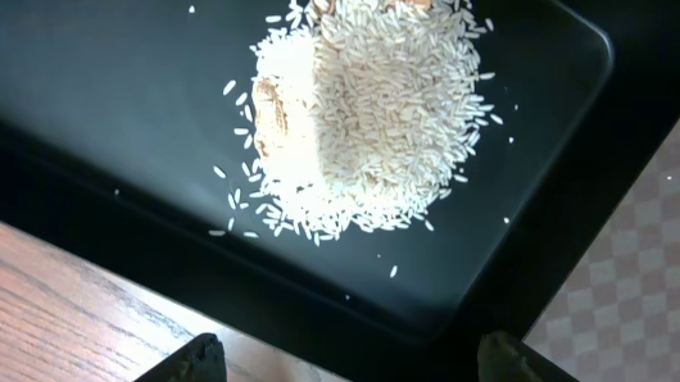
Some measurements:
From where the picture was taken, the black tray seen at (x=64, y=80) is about 7.0 inches away.
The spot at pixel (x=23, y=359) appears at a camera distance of 8.1 inches.
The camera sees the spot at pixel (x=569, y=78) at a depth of 7.2 inches.
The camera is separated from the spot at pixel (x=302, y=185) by 7.3 inches.
